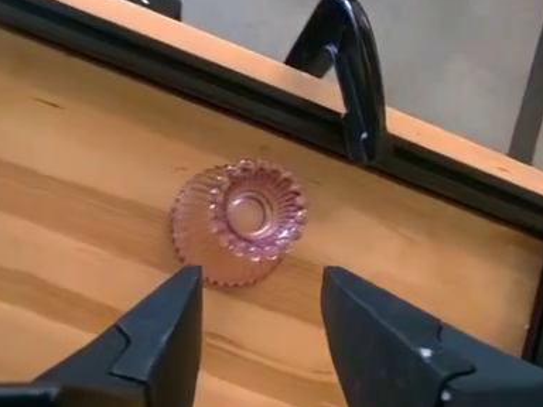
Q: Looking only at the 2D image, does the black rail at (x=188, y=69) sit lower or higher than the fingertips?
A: The black rail at (x=188, y=69) is higher in the 2D image.
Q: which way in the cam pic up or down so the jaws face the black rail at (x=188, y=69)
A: Up.
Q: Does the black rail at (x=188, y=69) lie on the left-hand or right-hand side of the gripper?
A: For the black rail at (x=188, y=69), it's left.
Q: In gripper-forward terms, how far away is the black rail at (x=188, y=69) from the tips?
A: Roughly 161 mm ahead of the tips.
